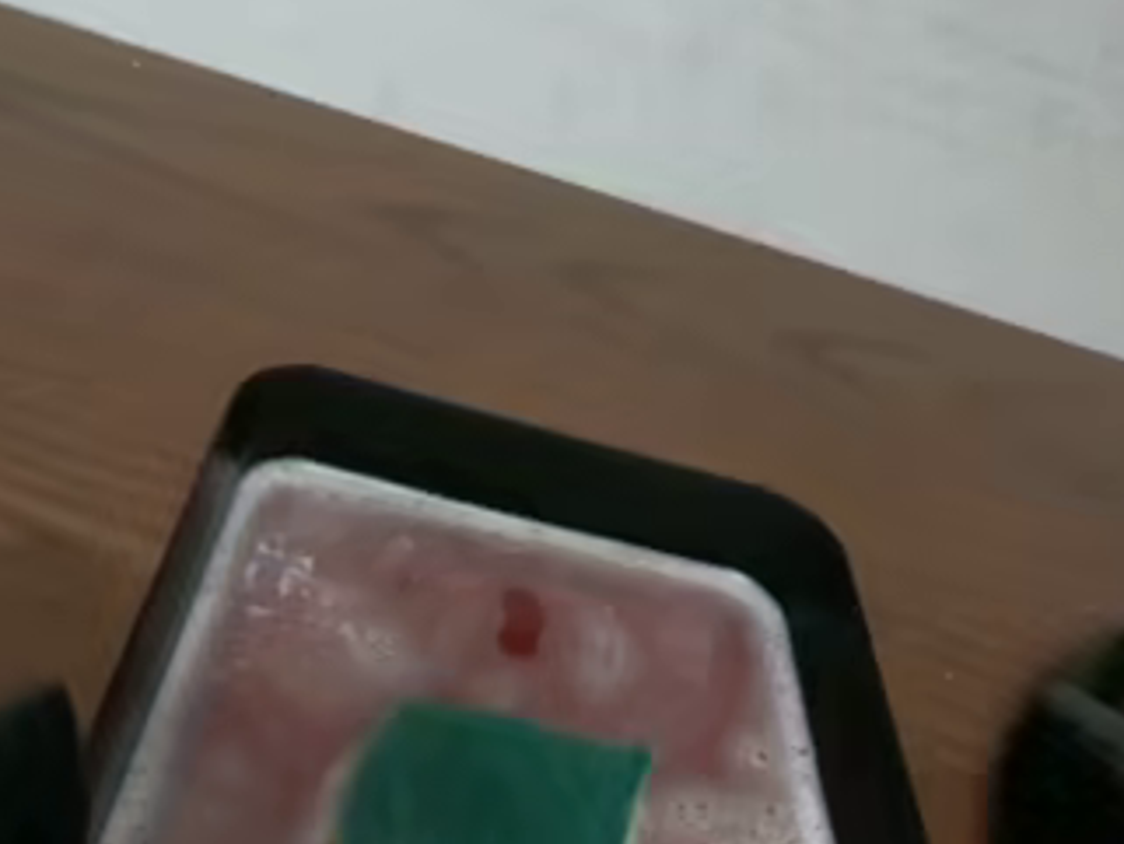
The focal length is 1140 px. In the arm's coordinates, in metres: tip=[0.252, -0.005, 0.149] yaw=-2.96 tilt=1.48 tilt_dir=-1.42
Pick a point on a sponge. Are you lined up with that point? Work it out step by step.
Sponge: pixel (488, 831)
Where the gripper would land if lowered vertically: below the picture
Error right in the picture ≈ 0.031 m
Error up in the picture ≈ 0.085 m
Picture right, in the arm's axes = (cos(yaw), sin(yaw)) = (cos(-2.96), sin(-2.96)) = (-0.984, -0.181)
Picture up, in the arm's axes = (-sin(yaw), cos(yaw)) = (0.181, -0.984)
Move = error right × picture right + error up × picture up = 0.031 × (-0.984, -0.181) + 0.085 × (0.181, -0.984) = (-0.015, -0.089) m
Target = tip + move = (0.252, -0.005) + (-0.015, -0.089) = (0.237, -0.094) m
Length of the move = √((-0.015)² + (-0.089)²) = 0.090 m
Lined up (within 0.02 m)? 0.090 ≥ 0.02, so no
